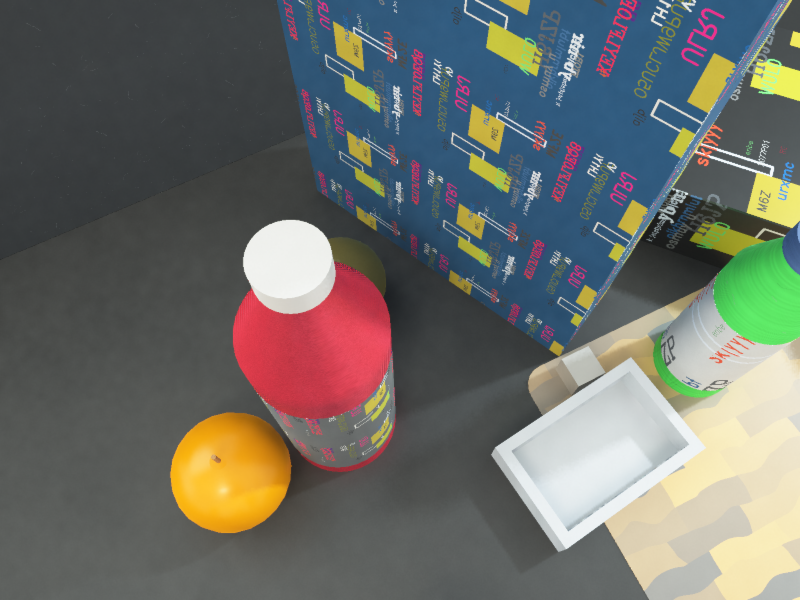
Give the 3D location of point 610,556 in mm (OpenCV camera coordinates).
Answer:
(121, 147, 388)

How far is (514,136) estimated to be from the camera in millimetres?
296

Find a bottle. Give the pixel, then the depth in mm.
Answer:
(316,347), 255 mm

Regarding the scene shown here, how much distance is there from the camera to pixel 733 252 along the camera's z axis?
0.442 m

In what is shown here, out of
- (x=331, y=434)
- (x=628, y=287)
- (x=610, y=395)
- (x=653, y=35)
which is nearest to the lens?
(x=653, y=35)

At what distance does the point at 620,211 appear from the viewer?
28.8 cm

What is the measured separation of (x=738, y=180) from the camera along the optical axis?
41.6 centimetres

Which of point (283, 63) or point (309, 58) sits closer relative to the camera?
point (309, 58)

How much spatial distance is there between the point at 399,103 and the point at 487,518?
0.240 m

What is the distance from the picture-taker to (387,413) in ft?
1.175

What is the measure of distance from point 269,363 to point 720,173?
0.311 meters

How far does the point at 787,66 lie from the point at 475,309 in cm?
26.5

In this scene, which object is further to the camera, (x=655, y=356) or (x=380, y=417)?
(x=655, y=356)

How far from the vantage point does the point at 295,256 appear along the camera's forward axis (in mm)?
230

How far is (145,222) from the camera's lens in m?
0.483

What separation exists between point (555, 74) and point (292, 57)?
172mm

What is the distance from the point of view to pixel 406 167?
0.380m

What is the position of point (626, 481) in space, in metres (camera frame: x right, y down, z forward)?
(0.134, 0.108, 0.402)
